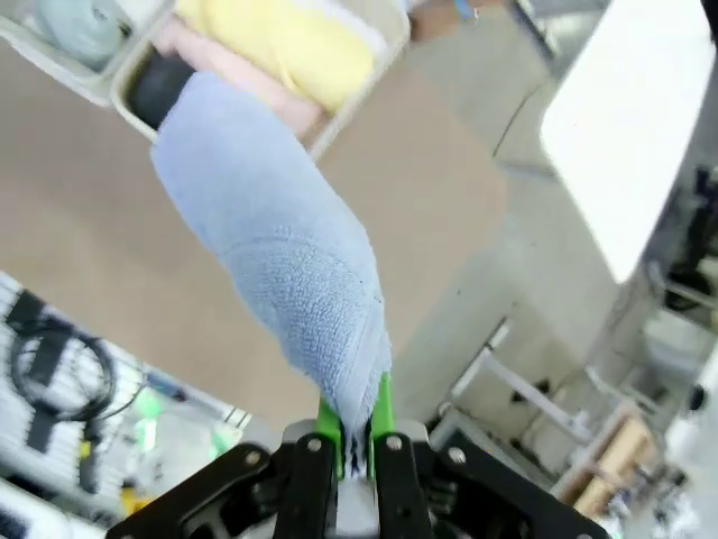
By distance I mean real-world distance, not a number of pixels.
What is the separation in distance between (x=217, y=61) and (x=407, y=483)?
0.46 metres

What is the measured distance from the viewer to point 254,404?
0.64m

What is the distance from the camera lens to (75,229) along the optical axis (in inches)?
17.76

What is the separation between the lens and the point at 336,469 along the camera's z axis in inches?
3.91

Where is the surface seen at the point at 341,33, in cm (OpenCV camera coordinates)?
(-2.0, -26.7, 39.1)

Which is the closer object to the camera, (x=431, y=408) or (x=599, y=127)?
(x=599, y=127)

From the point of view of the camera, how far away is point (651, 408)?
3265 millimetres

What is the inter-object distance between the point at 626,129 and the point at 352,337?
104.3 cm

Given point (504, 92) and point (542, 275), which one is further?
point (542, 275)

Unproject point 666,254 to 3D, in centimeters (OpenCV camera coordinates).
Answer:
(255.8, -19.9, 273.3)

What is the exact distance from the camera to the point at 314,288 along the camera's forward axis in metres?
0.14

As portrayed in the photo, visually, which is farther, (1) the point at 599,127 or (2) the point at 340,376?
(1) the point at 599,127

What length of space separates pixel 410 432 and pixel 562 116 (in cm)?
82.4

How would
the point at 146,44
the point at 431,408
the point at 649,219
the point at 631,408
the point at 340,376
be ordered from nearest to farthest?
the point at 340,376 < the point at 146,44 < the point at 649,219 < the point at 631,408 < the point at 431,408

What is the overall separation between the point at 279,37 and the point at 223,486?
16.20 inches

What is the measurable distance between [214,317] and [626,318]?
10.541 feet

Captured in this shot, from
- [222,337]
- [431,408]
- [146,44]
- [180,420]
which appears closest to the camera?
[146,44]

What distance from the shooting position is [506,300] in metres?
2.09

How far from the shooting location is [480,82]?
1613 mm

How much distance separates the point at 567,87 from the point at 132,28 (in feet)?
2.56

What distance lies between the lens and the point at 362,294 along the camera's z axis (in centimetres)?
13.7

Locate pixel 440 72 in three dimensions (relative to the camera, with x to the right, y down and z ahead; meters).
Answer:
(0.333, -0.852, 1.529)

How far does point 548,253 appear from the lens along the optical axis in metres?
2.11
